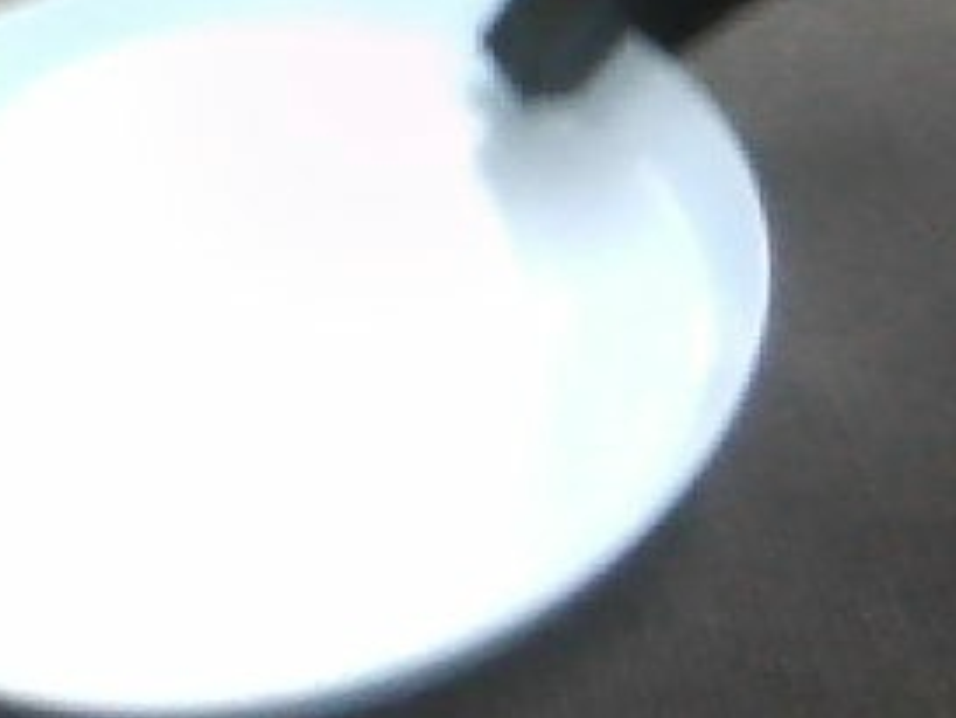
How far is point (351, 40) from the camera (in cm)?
37.6
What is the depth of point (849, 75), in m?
0.461
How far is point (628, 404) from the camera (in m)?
0.295
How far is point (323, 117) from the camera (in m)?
0.378
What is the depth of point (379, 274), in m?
0.329
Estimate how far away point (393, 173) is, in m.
0.359
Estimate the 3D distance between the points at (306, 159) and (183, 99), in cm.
3.4
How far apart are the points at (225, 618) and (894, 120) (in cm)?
24.7
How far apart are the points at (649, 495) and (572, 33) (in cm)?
9.2
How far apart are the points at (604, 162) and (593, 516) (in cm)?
8.7
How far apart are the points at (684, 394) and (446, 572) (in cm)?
5.7
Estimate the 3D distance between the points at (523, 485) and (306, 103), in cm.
12.3
